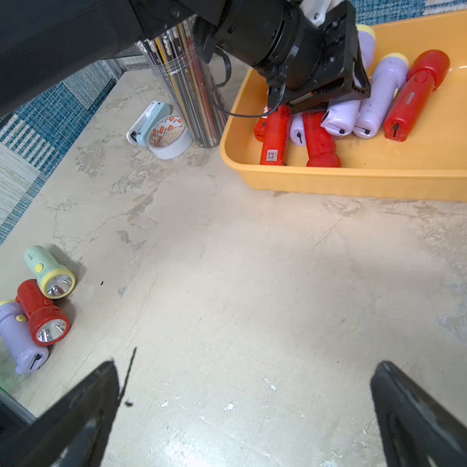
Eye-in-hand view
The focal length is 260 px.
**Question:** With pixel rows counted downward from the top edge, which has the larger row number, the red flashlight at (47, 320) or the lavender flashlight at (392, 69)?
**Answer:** the red flashlight

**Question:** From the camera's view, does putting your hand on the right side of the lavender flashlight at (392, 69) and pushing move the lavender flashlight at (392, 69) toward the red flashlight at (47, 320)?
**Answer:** yes

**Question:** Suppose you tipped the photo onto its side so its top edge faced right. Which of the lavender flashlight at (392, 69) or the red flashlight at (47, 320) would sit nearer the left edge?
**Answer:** the red flashlight

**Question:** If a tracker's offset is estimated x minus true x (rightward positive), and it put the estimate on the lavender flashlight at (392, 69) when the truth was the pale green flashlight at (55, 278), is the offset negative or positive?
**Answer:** positive

